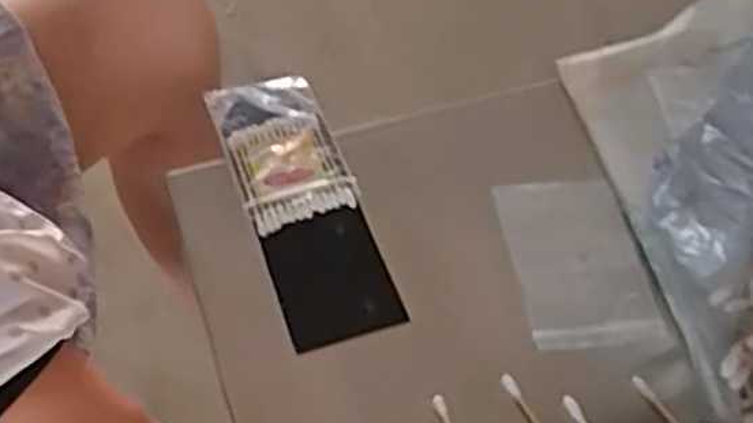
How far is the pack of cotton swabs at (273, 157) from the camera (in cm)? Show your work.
Opposite edges: (259, 82), (308, 220)
True size ≈ 8.5 cm
Apparent size = √((308 - 259)² + (220 - 82)²) = 146 px
Focal length ≈ 860 px
Depth = focal length × true size / apparent size = 860 × 8.5 / 146 = 50.1 cm
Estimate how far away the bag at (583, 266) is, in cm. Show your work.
Opposite edges: (558, 181), (606, 350)
True size ≈ 9.3 cm
Apparent size = √((606 - 558)² + (350 - 181)²) = 176 px
Depth = focal length × true size / apparent size = 860 × 9.3 / 176 = 45.4 cm
